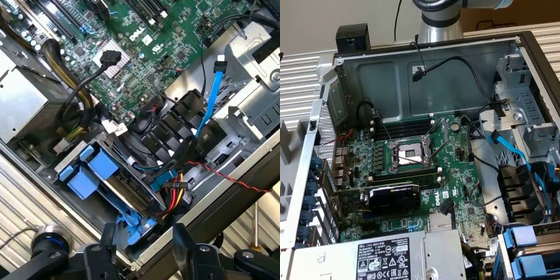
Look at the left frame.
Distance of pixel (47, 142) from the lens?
28.6 cm
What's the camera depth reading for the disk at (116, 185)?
25.2 cm
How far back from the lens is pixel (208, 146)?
30.7 cm
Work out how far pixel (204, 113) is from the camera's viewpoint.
30.5 cm
